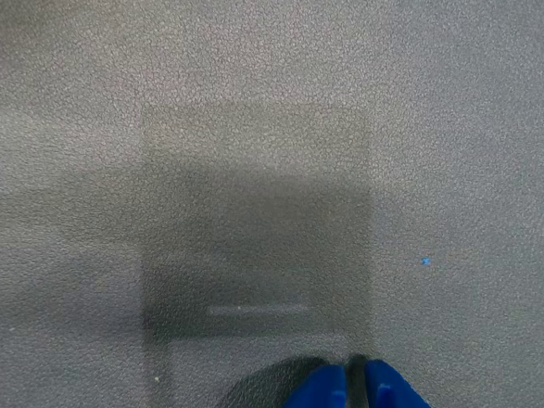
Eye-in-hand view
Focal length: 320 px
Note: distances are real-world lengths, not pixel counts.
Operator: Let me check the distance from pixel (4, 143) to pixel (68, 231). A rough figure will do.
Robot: Around 28 mm, point to point.
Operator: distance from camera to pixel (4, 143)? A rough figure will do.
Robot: Its depth is about 83 mm.
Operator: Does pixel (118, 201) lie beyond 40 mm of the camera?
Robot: Yes
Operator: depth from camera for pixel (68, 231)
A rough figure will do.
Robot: Around 84 mm.
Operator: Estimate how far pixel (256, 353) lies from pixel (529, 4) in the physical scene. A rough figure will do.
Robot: Roughly 135 mm.
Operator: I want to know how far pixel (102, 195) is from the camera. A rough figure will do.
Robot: Roughly 85 mm.
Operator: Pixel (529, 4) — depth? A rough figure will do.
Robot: That's 99 mm.
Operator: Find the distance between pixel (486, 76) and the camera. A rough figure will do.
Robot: The depth is 97 mm.
